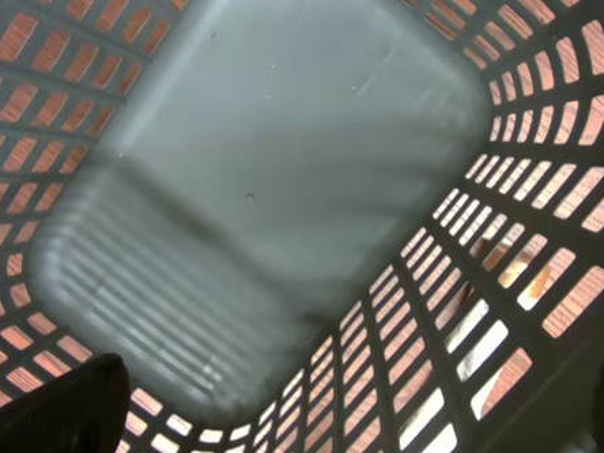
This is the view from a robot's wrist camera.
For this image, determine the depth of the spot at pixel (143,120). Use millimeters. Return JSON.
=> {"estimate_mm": 358}
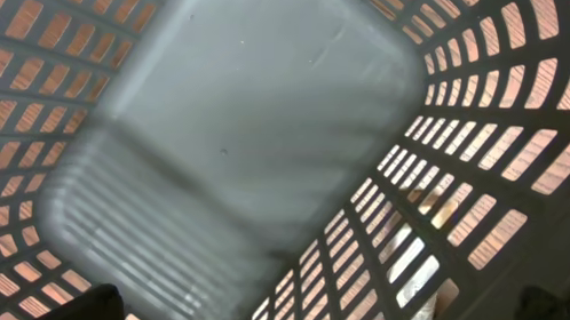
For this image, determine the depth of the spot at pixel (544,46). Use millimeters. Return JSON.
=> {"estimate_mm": 167}
